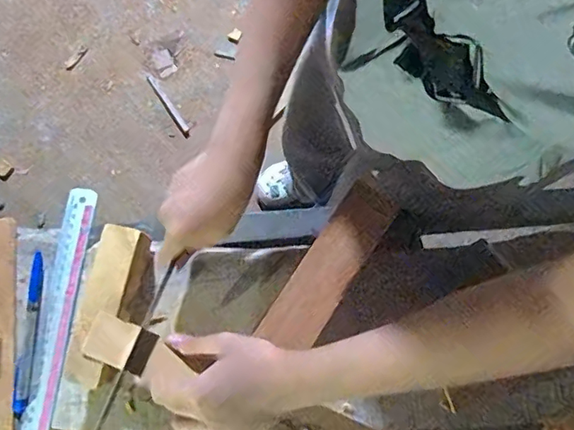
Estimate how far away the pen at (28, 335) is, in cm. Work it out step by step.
Edge pixels: (40, 251), (17, 419)
Real span parallel to the image plane ≈ 16.0 cm
Apparent span = √((40 - 17)² + (419 - 251)²) = 170 px
Focal length ≈ 520 px
Depth = focal length × real span / apparent span = 520 × 16.0 / 170 = 48.9 cm
